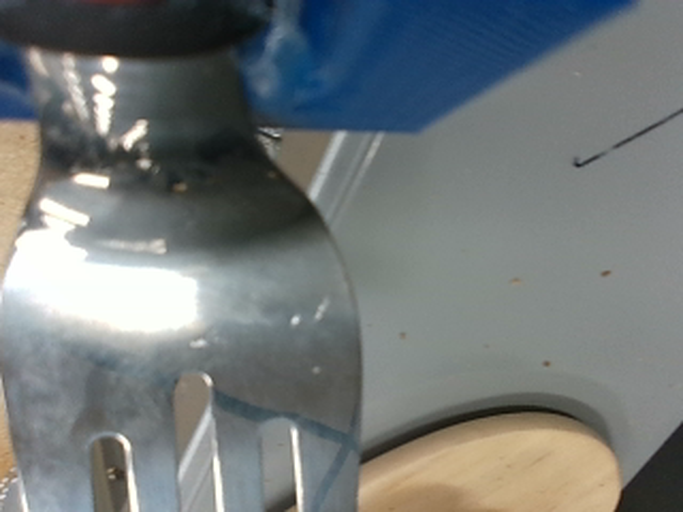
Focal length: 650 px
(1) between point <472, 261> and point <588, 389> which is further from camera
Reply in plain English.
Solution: Probably point <588, 389>.
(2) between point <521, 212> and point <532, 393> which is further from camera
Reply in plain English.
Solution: Probably point <532, 393>.
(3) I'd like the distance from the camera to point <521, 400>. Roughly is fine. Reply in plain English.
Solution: It's about 0.24 meters away.
